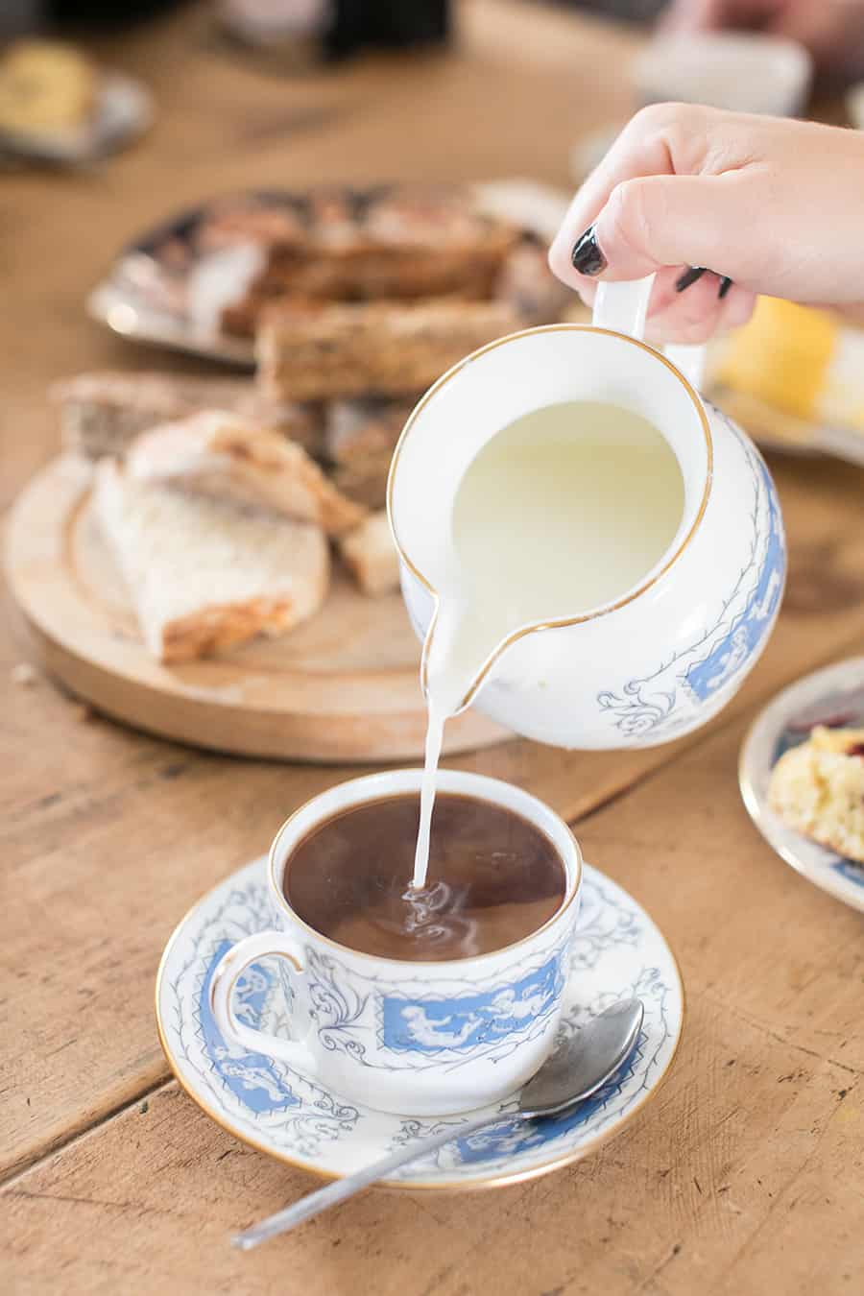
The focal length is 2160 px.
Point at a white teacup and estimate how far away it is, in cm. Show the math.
Position in the image: (401, 998)
Edges: (212, 1011), (567, 959)
Size in pixels = √((567 − 212)² + (1011 − 959)²) = 359 px
Real size ≈ 9.4 cm
Distance from the camera = focal length × real size ÷ size in pixels = 2160 × 9.4 ÷ 359 = 56.6 cm
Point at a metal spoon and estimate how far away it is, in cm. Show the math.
Position in the image: (534, 1104)
Edges: (234, 1244), (638, 1030)
Size in pixels = √((638 − 234)² + (1244 − 1030)²) = 457 px
Real size ≈ 12.1 cm
Distance from the camera = focal length × real size ÷ size in pixels = 2160 × 12.1 ÷ 457 = 57.2 cm
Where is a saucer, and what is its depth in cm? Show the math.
Position in the image: (373, 1133)
Edges: (163, 1047), (677, 1047)
Size in pixels = 677 − 163 = 514 px
Real size ≈ 13.7 cm
Distance from the camera = focal length × real size ÷ size in pixels = 2160 × 13.7 ÷ 514 = 57.6 cm
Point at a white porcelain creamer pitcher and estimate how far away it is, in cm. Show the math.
Position in the image: (672, 602)
Edges: (525, 333), (681, 733)
Size in pixels = √((681 − 525)² + (733 − 333)²) = 429 px
Real size ≈ 11.7 cm
Distance from the camera = focal length × real size ÷ size in pixels = 2160 × 11.7 ÷ 429 = 58.9 cm
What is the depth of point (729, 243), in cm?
61.1
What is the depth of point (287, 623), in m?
0.798
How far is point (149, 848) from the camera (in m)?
0.699
